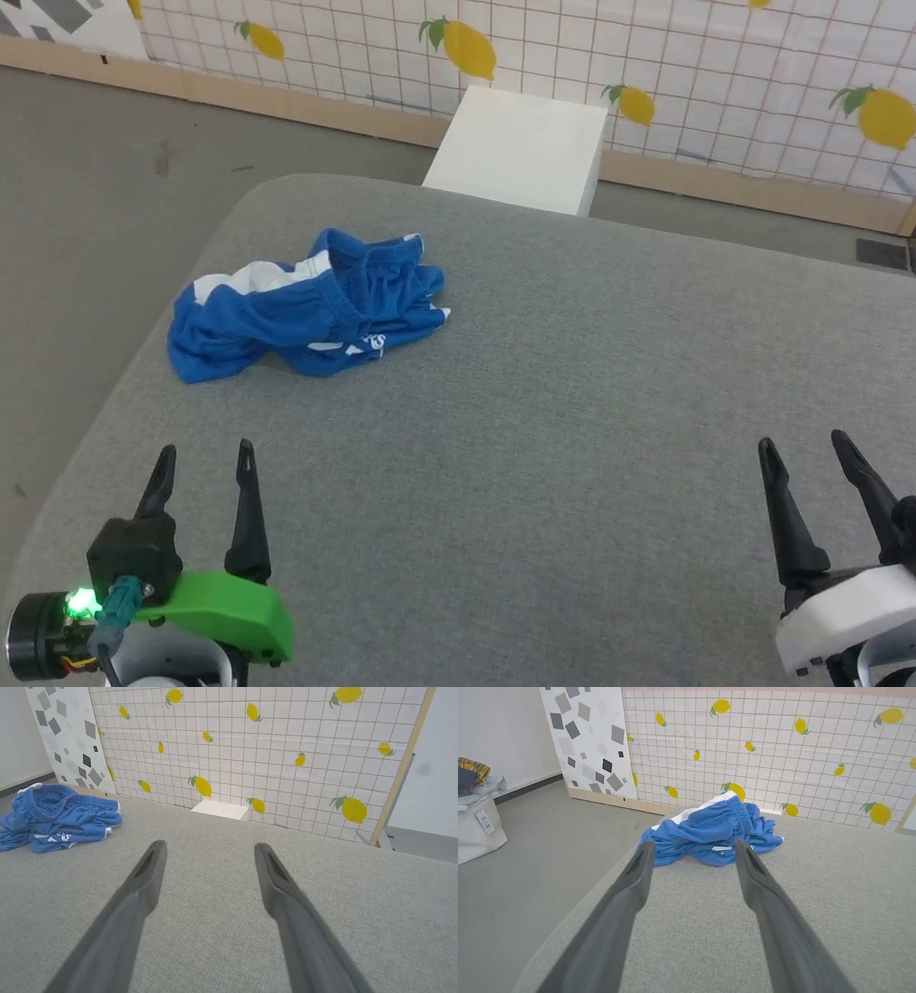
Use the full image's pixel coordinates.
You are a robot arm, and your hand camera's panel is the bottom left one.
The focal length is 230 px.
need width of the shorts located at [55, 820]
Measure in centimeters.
11.4 centimeters, roughly.
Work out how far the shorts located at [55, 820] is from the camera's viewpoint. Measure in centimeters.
Around 35.5 centimeters.
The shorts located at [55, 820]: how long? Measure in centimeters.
Maybe 20.2 centimeters.
